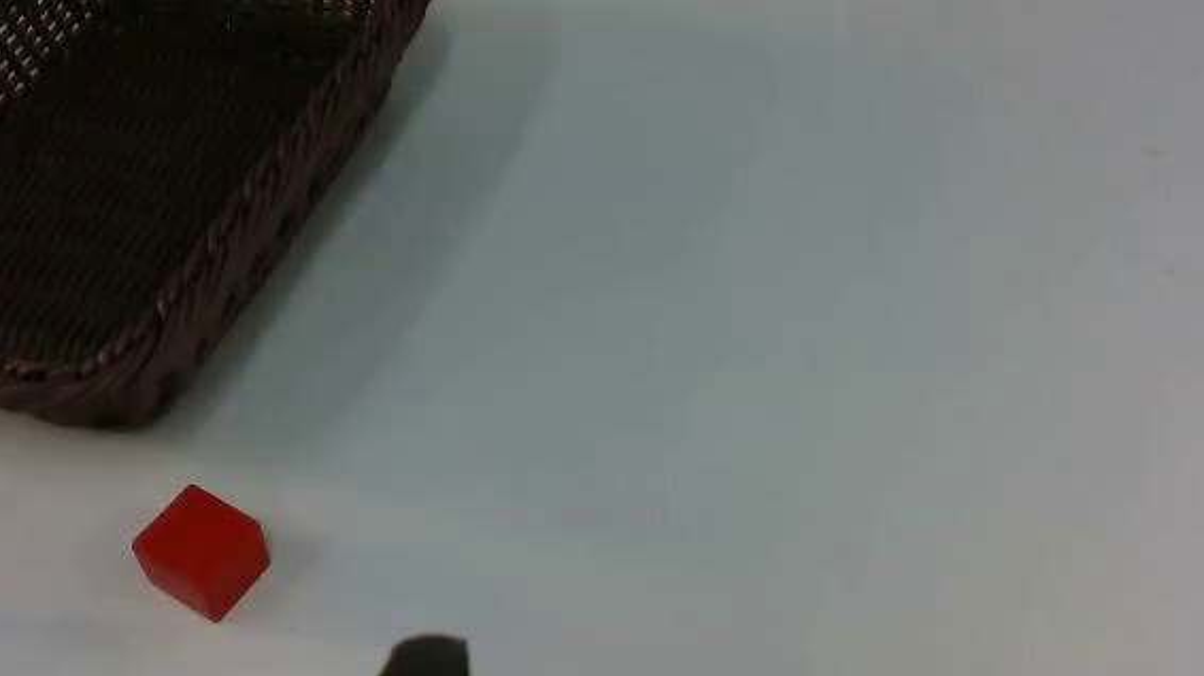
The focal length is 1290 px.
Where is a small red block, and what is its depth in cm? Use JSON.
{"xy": [203, 551], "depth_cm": 41.4}
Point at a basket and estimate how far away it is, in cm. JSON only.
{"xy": [98, 134], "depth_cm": 57.9}
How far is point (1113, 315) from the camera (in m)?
0.514
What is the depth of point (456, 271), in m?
0.533
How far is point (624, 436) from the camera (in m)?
0.477
